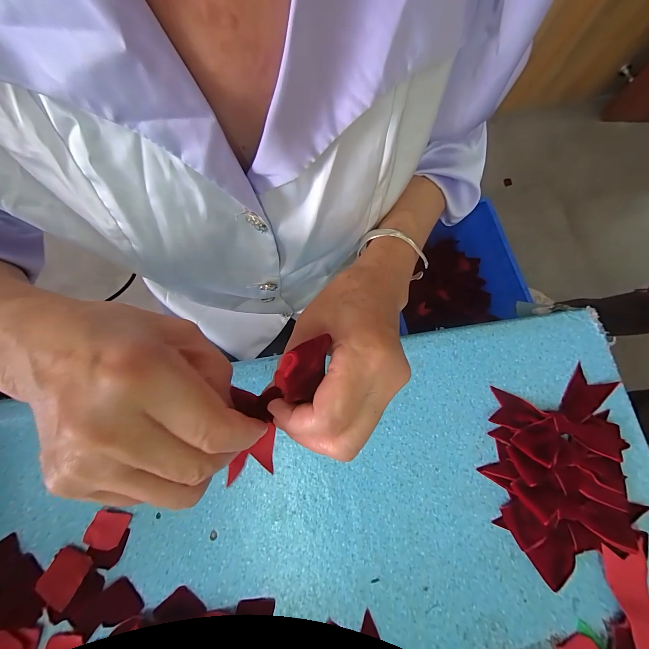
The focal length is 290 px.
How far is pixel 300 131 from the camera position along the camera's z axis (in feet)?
0.544

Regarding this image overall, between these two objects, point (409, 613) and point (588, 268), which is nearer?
point (409, 613)

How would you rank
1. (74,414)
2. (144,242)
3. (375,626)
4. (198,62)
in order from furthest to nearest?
(375,626)
(144,242)
(198,62)
(74,414)

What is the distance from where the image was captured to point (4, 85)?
13.7cm

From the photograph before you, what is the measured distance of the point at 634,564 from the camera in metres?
0.285

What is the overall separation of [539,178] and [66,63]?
1.580 meters

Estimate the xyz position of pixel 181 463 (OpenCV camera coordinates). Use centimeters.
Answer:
(-6.5, 6.4, 13.4)

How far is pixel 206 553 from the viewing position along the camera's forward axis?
0.291 m

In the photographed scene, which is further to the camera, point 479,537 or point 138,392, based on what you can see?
point 479,537

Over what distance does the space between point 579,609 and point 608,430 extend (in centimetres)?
17.7

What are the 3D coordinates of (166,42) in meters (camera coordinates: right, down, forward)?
(-0.071, -0.127, 0.132)

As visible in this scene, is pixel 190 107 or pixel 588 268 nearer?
pixel 190 107

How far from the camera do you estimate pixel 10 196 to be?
0.589 ft

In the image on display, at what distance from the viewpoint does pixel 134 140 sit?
0.164m

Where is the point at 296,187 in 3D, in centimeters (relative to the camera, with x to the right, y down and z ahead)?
(-1.9, -9.3, 20.0)

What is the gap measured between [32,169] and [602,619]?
591mm

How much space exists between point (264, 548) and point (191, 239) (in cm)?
29.9

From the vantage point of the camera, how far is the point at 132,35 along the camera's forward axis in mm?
125

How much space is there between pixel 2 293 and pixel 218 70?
0.555 feet

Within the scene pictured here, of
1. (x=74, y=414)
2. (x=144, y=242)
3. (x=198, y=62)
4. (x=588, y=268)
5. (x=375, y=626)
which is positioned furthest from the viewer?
(x=588, y=268)

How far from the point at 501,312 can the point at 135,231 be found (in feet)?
3.532

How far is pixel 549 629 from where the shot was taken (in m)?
0.283

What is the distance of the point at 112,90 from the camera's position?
138 millimetres
